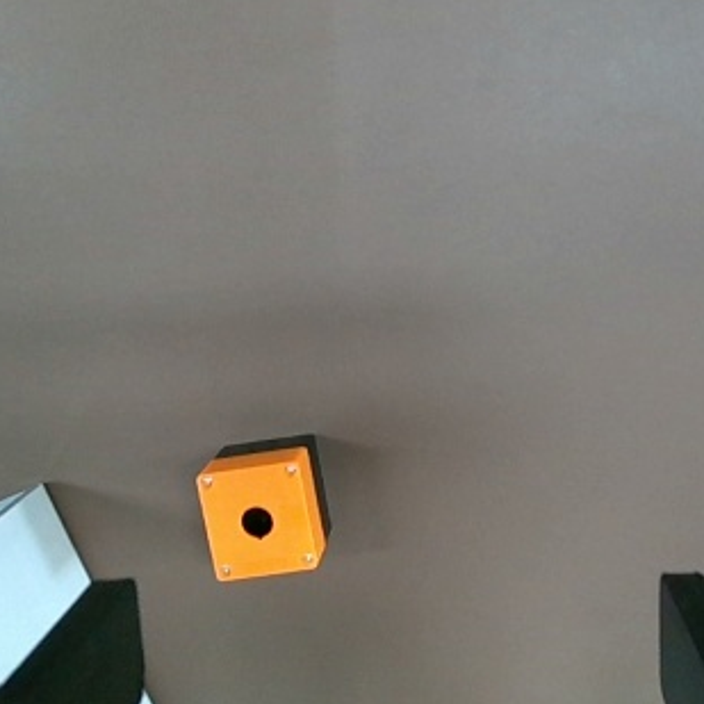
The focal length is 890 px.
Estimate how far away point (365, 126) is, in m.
0.629
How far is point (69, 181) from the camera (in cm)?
64.1
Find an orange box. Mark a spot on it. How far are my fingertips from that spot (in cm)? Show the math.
Where the fingertips would meet: pixel (400, 591), depth ≈ 16.4 cm
Orange box: pixel (263, 500), depth ≈ 60.1 cm
Ahead = object depth - fingertip depth = 60.1 - 16.4 = 43.7 cm
Right of the fingertips ≈ -12.3 cm
Down from the fingertips ≈ 9.7 cm
Straight-line distance = sqrt(ahead^2 + right^2 + down^2) = sqrt(43.7^2 + (-12.3)^2 + 9.7^2) = 46.4 cm
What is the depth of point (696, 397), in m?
0.649
